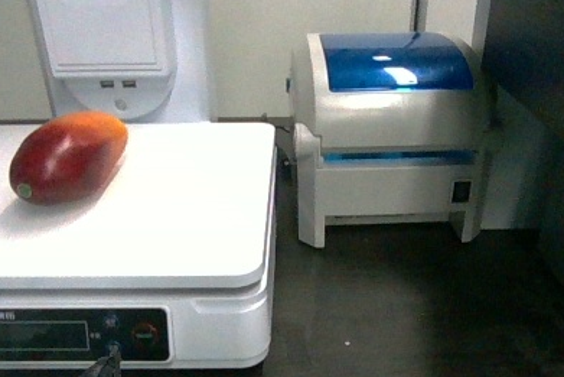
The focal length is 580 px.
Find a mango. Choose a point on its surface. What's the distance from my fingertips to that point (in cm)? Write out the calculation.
Where the fingertips would meet: at (347, 370), depth ≈ 10.1 cm
Mango: at (67, 156), depth ≈ 40.7 cm
Forward = object depth - fingertip depth = 40.7 - 10.1 = 30.6 cm
Right of the fingertips ≈ -17.0 cm
Down from the fingertips ≈ -8.1 cm
Distance = √(forward² + right² + down²) = √(30.6² + (-17.0)² + (-8.1)²) = 35.9 cm
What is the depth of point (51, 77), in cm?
64.7
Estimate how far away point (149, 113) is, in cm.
66.3
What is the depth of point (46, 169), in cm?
39.9
